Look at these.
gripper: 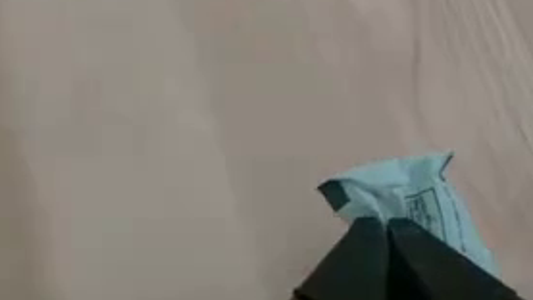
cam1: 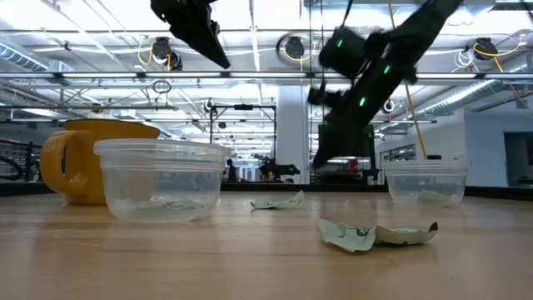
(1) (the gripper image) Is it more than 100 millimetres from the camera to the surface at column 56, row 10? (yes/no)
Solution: Yes.
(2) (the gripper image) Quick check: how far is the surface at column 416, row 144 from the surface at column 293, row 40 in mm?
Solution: ~44 millimetres.
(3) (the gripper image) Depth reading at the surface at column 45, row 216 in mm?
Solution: ~153 millimetres.
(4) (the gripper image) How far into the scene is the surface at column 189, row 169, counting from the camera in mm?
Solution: ~159 millimetres.
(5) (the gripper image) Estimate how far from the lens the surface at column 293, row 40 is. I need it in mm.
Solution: ~172 millimetres.
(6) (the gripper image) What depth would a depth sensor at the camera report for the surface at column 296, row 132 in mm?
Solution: ~164 millimetres.
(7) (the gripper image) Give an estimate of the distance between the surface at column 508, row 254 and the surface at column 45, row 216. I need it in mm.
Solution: ~116 millimetres.
